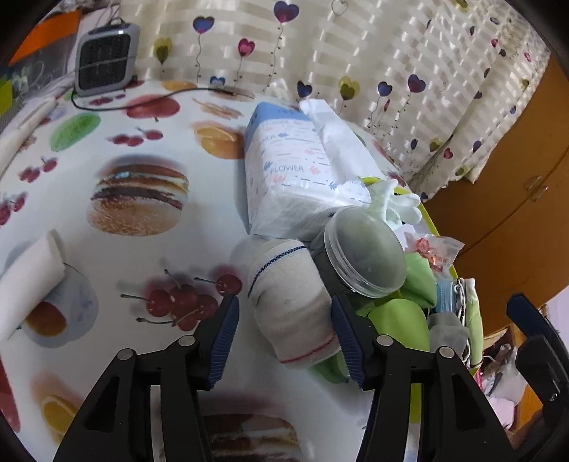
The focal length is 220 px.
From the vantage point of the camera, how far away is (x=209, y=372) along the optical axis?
6.3cm

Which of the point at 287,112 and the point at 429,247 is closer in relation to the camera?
the point at 287,112

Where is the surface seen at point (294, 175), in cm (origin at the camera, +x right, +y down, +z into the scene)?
(0.7, -4.3, 13.9)

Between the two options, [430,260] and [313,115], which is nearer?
[313,115]

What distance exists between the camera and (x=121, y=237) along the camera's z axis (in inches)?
5.20

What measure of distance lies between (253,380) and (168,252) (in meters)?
0.106

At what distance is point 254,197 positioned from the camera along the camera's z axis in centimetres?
16.2

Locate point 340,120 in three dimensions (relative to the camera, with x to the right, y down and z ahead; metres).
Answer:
(0.057, -0.122, 0.191)

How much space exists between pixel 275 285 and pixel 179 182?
0.447 feet

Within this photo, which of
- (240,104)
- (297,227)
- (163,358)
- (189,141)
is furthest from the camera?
(240,104)

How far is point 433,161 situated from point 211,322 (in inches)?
40.56

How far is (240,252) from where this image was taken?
168 millimetres

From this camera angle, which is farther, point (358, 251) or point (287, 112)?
point (287, 112)

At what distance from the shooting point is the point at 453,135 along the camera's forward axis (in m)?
0.625

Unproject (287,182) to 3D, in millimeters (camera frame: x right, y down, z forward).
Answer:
(2, -38, 137)

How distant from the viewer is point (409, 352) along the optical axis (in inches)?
2.65

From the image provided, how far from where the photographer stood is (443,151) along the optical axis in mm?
688

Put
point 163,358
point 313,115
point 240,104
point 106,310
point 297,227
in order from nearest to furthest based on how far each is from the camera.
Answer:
point 163,358 → point 106,310 → point 297,227 → point 313,115 → point 240,104

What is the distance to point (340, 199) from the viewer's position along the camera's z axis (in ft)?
0.499

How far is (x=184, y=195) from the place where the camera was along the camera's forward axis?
174mm

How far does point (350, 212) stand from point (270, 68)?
20.13 inches

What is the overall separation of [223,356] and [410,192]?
17.17 inches

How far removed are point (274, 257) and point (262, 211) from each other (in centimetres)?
4.6
